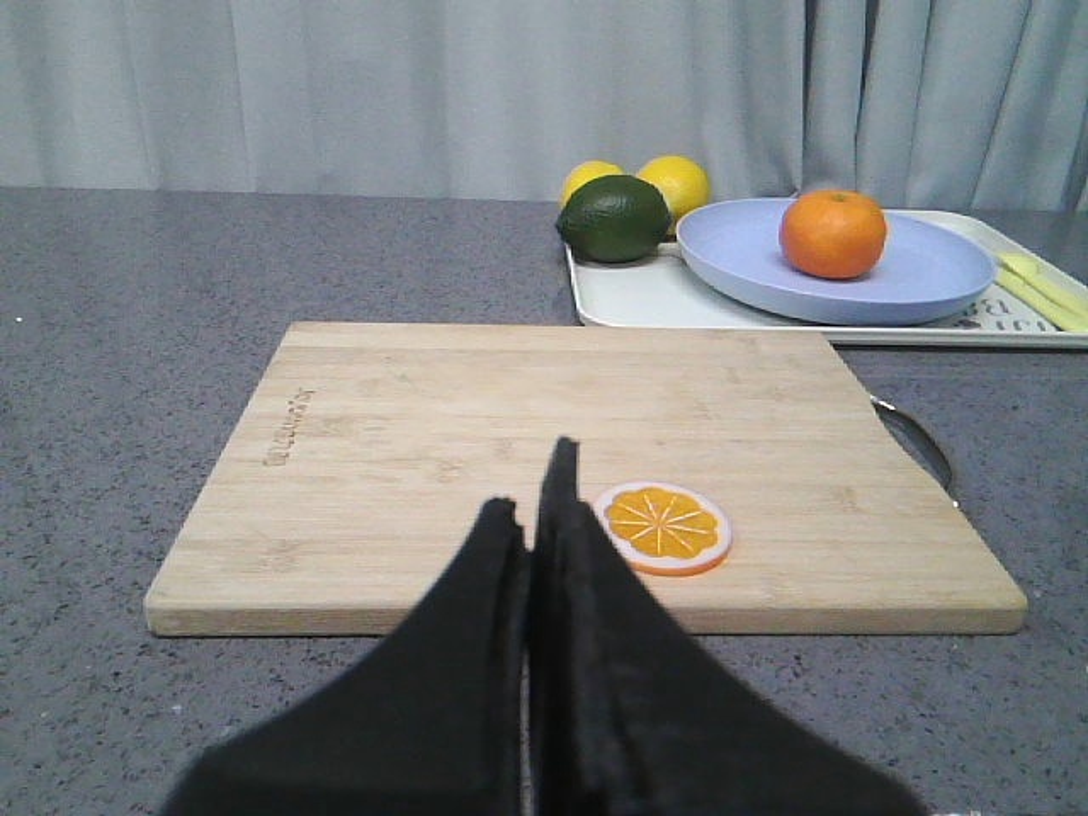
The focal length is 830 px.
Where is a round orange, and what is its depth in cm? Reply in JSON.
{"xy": [833, 230], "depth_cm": 59.9}
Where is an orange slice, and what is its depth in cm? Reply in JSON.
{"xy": [667, 527], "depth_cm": 34.2}
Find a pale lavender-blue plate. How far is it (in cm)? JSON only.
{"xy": [927, 276], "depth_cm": 63.2}
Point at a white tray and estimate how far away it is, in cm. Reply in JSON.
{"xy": [655, 293], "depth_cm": 61.7}
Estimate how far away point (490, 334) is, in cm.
50.6
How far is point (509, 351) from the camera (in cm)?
48.9
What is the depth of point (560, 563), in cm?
10.3
